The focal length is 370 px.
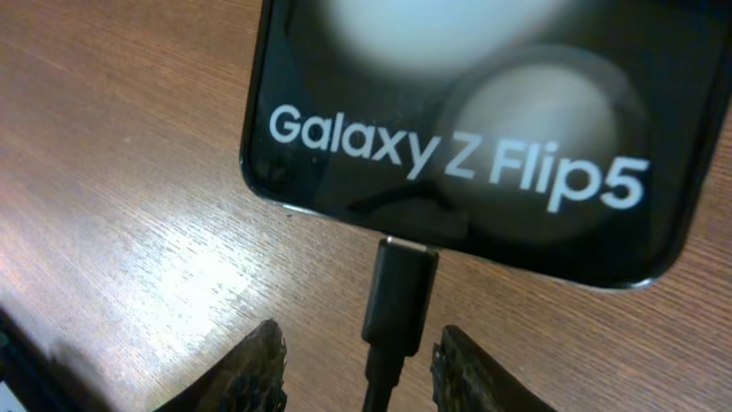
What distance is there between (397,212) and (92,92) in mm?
330

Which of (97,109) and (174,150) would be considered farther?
(97,109)

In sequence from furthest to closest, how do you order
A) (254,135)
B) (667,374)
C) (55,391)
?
1. (55,391)
2. (667,374)
3. (254,135)

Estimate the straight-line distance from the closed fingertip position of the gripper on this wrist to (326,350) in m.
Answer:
0.109

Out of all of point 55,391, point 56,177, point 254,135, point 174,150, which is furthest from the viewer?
point 56,177

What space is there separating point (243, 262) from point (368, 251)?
0.265 ft

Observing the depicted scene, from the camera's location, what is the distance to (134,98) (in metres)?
0.269

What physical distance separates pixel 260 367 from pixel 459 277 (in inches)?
4.44

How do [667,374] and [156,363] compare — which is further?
[156,363]

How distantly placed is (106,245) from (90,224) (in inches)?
1.01

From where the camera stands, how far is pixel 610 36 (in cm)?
5.0

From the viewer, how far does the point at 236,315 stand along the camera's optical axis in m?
0.218

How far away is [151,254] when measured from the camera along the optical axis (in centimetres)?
25.1

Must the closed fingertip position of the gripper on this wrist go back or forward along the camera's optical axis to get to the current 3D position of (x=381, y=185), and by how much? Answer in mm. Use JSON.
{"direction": "back", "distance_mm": 33}

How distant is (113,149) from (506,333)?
0.290m

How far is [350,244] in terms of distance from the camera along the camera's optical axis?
192 millimetres

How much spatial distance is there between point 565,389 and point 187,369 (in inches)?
8.33

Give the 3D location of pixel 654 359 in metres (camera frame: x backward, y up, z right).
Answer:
(-0.139, -0.059, 0.111)

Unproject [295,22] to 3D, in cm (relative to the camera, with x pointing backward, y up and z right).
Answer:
(-6.5, 3.2, -1.2)

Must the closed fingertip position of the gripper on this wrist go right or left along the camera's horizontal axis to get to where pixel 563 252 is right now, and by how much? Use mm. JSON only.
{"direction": "right", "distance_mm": 29}

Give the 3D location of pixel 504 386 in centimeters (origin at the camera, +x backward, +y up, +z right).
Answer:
(-6.2, -3.1, 2.4)

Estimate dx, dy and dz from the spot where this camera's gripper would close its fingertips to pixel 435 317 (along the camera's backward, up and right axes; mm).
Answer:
(-77, -17, 34)

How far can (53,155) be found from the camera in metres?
0.307

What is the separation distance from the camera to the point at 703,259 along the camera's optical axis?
0.444ft

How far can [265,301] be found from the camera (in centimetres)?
21.0

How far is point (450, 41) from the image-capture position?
0.187 ft
